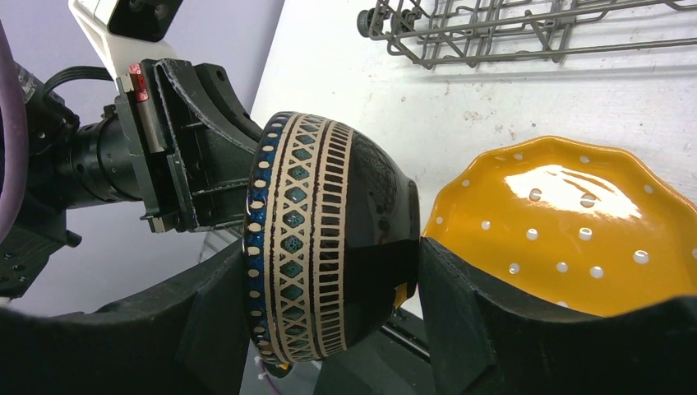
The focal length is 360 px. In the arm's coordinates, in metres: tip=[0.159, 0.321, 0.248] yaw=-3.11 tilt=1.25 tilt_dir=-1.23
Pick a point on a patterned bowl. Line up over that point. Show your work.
Patterned bowl: at (330, 251)
Where the gripper would land: (505, 263)
Offset right in the picture ≈ 0.022 m (measured parallel to the ground, though from here the point appears left of the landing spot)
Offset up in the picture ≈ -0.009 m (measured parallel to the ground, though from here the point appears above the landing spot)
Picture right, in the arm's axes = (cos(yaw), sin(yaw)) = (cos(-3.11), sin(-3.11)) = (-1.000, -0.032)
Picture up, in the arm's axes = (-sin(yaw), cos(yaw)) = (0.032, -1.000)
Move = offset right * picture right + offset up * picture up = 0.022 * (-1.000, -0.032) + (-0.009) * (0.032, -1.000) = (-0.022, 0.008) m
New position = tip + move = (0.159, 0.321) + (-0.022, 0.008) = (0.137, 0.329) m
Length of the move = sqrt((-0.022)^2 + 0.008^2) = 0.023 m
Lined up already (within 0.02 m)? 0.023 >= 0.02, so no
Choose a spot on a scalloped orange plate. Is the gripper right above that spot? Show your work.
Scalloped orange plate: at (557, 214)
Where the gripper would land: (505, 263)
Offset right in the picture ≈ 0.043 m
Offset up in the picture ≈ 0.034 m
Picture right, in the arm's axes = (cos(yaw), sin(yaw)) = (cos(-3.11), sin(-3.11)) = (-1.000, -0.032)
Picture up, in the arm's axes = (-sin(yaw), cos(yaw)) = (0.032, -1.000)
Move = offset right * picture right + offset up * picture up = 0.043 * (-1.000, -0.032) + 0.034 * (0.032, -1.000) = (-0.042, -0.035) m
New position = tip + move = (0.159, 0.321) + (-0.042, -0.035) = (0.117, 0.286) m
Length of the move = sqrt((-0.042)^2 + (-0.035)^2) = 0.055 m
Lined up (within 0.02 m)? 0.055 >= 0.02, so no
